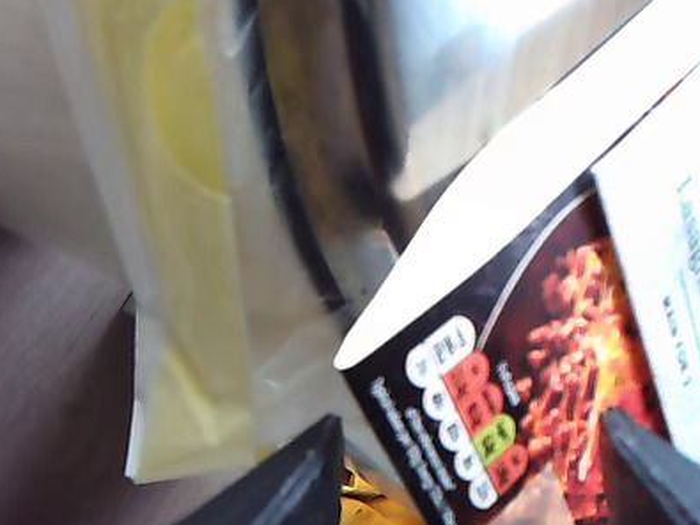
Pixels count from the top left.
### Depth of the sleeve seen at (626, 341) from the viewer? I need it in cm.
The sleeve seen at (626, 341) sits about 14.0 cm away.

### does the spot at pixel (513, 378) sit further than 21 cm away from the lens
no

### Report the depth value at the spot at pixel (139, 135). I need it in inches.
Roughly 6.1 in.

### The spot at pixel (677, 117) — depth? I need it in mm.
I'd say 135 mm.

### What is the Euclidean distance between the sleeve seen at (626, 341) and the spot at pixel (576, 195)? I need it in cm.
roughly 3.2 cm

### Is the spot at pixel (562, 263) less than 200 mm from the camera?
yes

